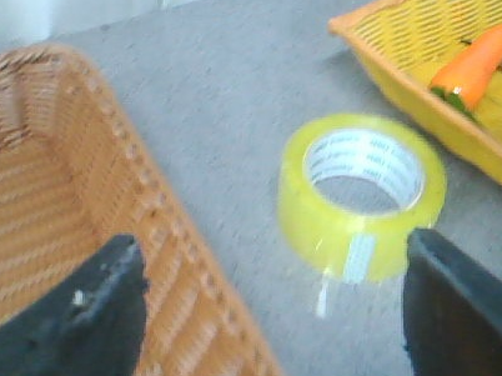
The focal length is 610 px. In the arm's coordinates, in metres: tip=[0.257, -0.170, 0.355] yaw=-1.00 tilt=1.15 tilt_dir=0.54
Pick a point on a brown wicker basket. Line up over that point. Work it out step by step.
Brown wicker basket: pixel (13, 165)
Going straight down, the gripper lands: below the image
Gap right in the image ≈ -0.157 m
Gap up in the image ≈ 0.229 m
Image right, in the arm's axes = (cos(yaw), sin(yaw)) = (cos(-1.00), sin(-1.00)) = (0.540, -0.841)
Image up, in the arm's axes = (-sin(yaw), cos(yaw)) = (0.841, 0.540)
Move = gap right · image right + gap up · image up = -0.157 · (0.540, -0.841) + 0.229 · (0.841, 0.540) = (0.108, 0.256) m
Goal = tip + move = (0.257, -0.170) + (0.108, 0.256) = (0.365, 0.086) m
Length of the move = √(0.108² + 0.256²) = 0.278 m
Lined up before the move (within 0.02 m)? 0.278 ≥ 0.02, so no
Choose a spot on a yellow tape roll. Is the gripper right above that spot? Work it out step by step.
Yellow tape roll: pixel (354, 246)
Going straight down, the gripper lands: below the image
Gap right in the image ≈ 0.072 m
Gap up in the image ≈ 0.162 m
Image right, in the arm's axes = (cos(yaw), sin(yaw)) = (cos(-1.00), sin(-1.00)) = (0.540, -0.841)
Image up, in the arm's axes = (-sin(yaw), cos(yaw)) = (0.841, 0.540)
Move = gap right · image right + gap up · image up = 0.072 · (0.540, -0.841) + 0.162 · (0.841, 0.540) = (0.175, 0.027) m
Goal = tip + move = (0.257, -0.170) + (0.175, 0.027) = (0.432, -0.143) m
Length of the move = √(0.175² + 0.027²) = 0.177 m
Lined up (within 0.02 m)? 0.177 ≥ 0.02, so no
